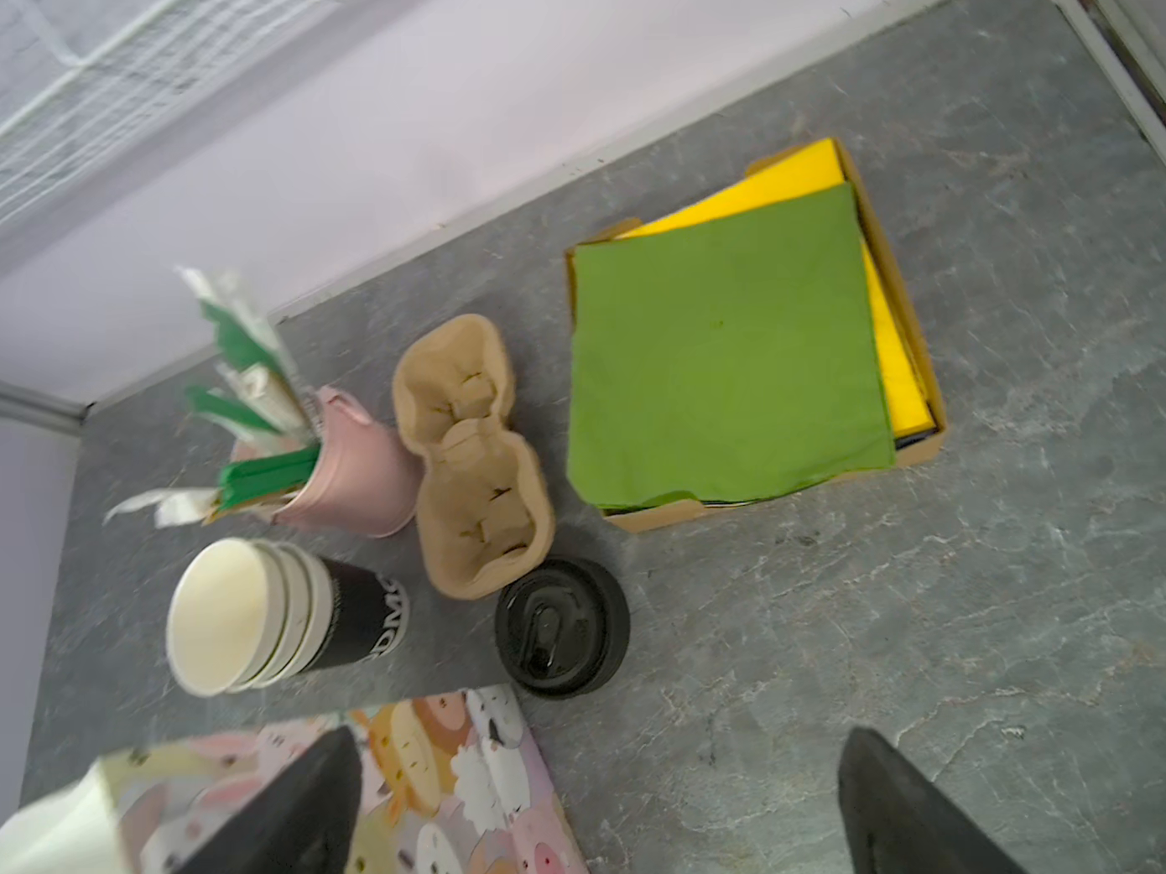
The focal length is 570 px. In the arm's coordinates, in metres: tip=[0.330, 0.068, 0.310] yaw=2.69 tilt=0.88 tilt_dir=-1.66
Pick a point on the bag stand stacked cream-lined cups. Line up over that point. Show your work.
Bag stand stacked cream-lined cups: at (271, 612)
Where the gripper would land: (777, 679)
Offset right in the image ~ -0.279 m
Offset up in the image ~ 0.038 m
Image right, in the arm's axes = (cos(yaw), sin(yaw)) = (cos(2.69), sin(2.69)) = (-0.900, 0.436)
Image up, in the arm's axes = (-sin(yaw), cos(yaw)) = (-0.436, -0.900)
Move = offset right * image right + offset up * image up = -0.279 * (-0.900, 0.436) + 0.038 * (-0.436, -0.900) = (0.235, -0.156) m
New position = tip + move = (0.330, 0.068) + (0.235, -0.156) = (0.565, -0.088) m
Distance to move = sqrt(0.235**2 + (-0.156)**2) = 0.282 m
Lined up already (within 0.02 m)? 0.282 >= 0.02, so no
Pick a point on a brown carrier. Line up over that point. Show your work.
Brown carrier: at (472, 470)
Where the gripper would land: (777, 679)
Offset right in the image ~ -0.204 m
Offset up in the image ~ 0.140 m
Image right, in the arm's axes = (cos(yaw), sin(yaw)) = (cos(2.69), sin(2.69)) = (-0.900, 0.436)
Image up, in the arm's axes = (-sin(yaw), cos(yaw)) = (-0.436, -0.900)
Move = offset right * image right + offset up * image up = -0.204 * (-0.900, 0.436) + 0.140 * (-0.436, -0.900) = (0.123, -0.215) m
New position = tip + move = (0.330, 0.068) + (0.123, -0.215) = (0.453, -0.147) m
Distance to move = sqrt(0.123**2 + (-0.215)**2) = 0.248 m
Lined up already (within 0.02 m)? 0.248 >= 0.02, so no
